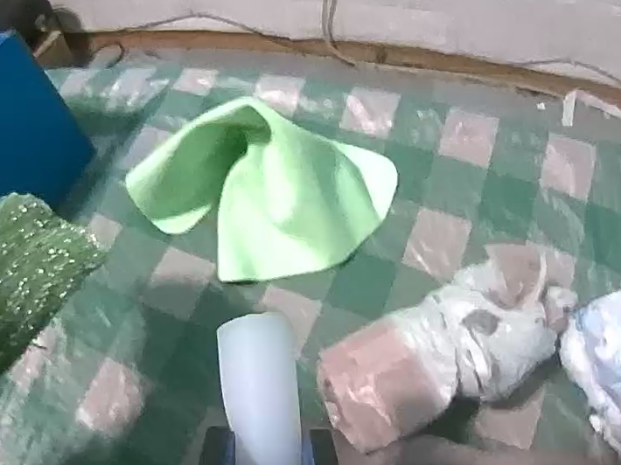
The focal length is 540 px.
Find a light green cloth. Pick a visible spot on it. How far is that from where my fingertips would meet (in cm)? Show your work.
Where the fingertips would meet: pixel (272, 460), depth: about 12.9 cm
Light green cloth: pixel (301, 200), depth: about 26.0 cm
Ahead = object depth - fingertip depth = 26.0 - 12.9 = 13.1 cm
Right of the fingertips: about 1.5 cm
Down from the fingertips: about -9.1 cm
Straight-line distance = sqrt(ahead^2 + right^2 + down^2) = sqrt(13.1^2 + 1.5^2 + (-9.1)^2) = 16.0 cm
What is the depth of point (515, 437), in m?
0.23
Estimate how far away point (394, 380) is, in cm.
21.0
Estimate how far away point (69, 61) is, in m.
1.00
